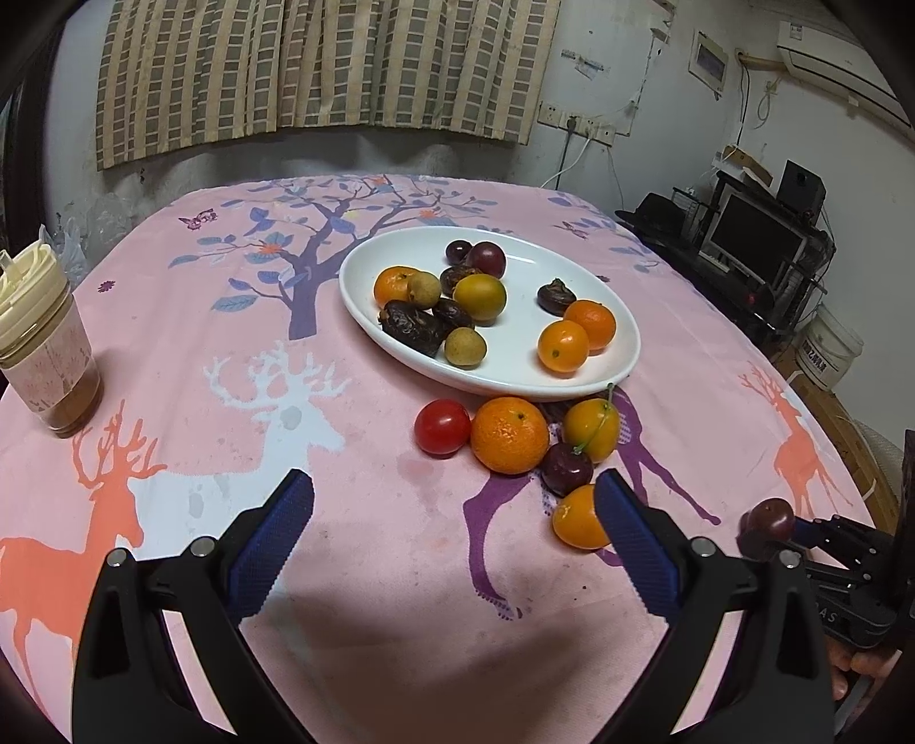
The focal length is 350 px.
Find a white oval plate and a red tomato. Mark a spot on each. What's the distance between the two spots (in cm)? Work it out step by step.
White oval plate: pixel (620, 366), depth ≈ 23.9 cm
Red tomato: pixel (441, 427), depth ≈ 18.2 cm
Offset in the image plane ≈ 13.3 cm
Depth offset = 23.9 − 18.2 = 5.7 cm
Distance = √(offset in the image plane² + depth offset²) = √(13.3² + 5.7²) = 14.5 cm
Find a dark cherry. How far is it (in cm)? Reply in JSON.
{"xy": [565, 469], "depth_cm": 17.4}
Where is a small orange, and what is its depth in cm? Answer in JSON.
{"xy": [578, 517], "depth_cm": 14.8}
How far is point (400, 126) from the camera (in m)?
0.810
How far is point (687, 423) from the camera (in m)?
0.243
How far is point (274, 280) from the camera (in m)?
0.295
